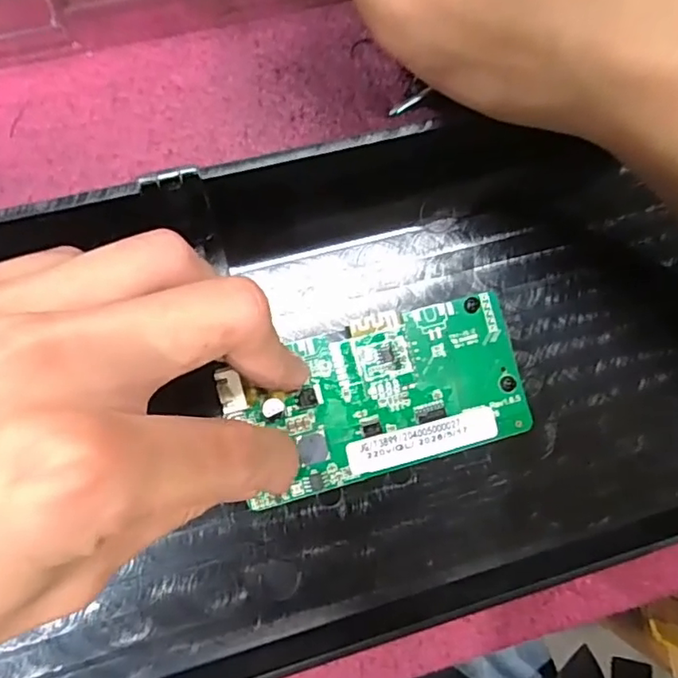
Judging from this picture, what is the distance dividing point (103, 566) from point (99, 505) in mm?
39

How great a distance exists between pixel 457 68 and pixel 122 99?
11.5cm

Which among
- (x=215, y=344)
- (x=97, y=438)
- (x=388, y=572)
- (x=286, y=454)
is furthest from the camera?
(x=388, y=572)

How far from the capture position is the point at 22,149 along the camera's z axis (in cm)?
19.1

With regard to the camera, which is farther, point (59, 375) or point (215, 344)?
point (215, 344)

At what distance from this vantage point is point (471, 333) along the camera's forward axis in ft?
0.636

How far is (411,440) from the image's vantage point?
0.188 meters

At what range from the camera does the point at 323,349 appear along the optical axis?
18.8cm

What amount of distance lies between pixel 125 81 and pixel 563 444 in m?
0.191

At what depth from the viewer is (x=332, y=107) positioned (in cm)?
20.6

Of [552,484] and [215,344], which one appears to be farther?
[552,484]

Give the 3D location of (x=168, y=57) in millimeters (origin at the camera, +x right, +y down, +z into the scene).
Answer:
(-58, -95, 200)

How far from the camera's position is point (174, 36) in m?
0.201

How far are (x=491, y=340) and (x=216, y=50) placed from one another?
136 millimetres

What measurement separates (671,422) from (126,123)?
21.4 centimetres

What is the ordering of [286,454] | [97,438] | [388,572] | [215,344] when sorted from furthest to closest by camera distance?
1. [388,572]
2. [286,454]
3. [215,344]
4. [97,438]

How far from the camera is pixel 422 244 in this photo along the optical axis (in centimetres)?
19.9

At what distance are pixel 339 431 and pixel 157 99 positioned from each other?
126 millimetres

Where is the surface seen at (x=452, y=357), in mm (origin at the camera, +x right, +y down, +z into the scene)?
(37, 6, 192)

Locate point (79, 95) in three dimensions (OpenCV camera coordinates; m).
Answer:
(-0.086, -0.081, 0.195)

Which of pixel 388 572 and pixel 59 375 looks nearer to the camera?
pixel 59 375

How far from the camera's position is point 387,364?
189mm

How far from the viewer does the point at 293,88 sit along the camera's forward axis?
0.669 ft
